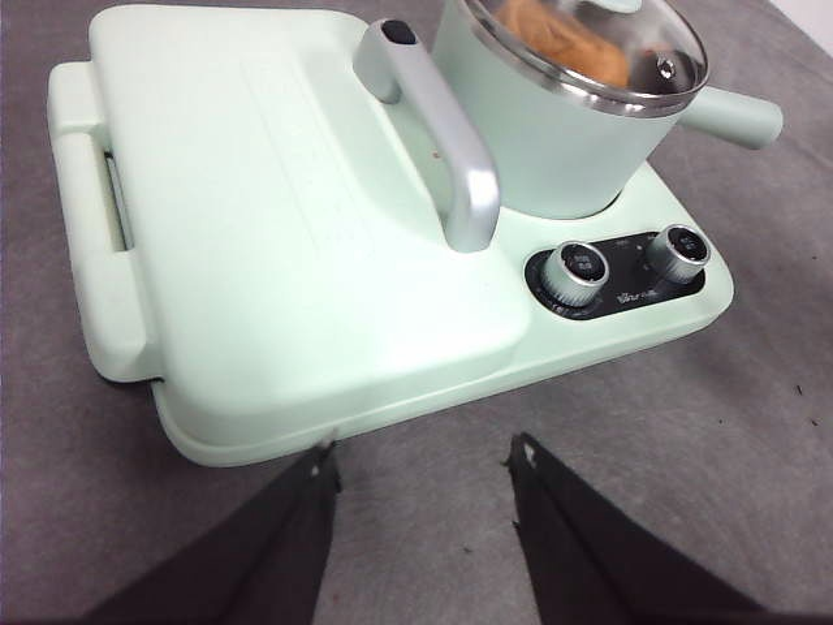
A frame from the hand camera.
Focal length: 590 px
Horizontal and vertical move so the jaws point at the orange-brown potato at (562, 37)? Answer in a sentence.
The lateral and vertical move bringing the gripper in line with the orange-brown potato at (562, 37) is 0.077m right and 0.100m up.
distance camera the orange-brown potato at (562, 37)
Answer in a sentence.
Relative to the camera, the orange-brown potato at (562, 37) sits at a depth of 0.342m.
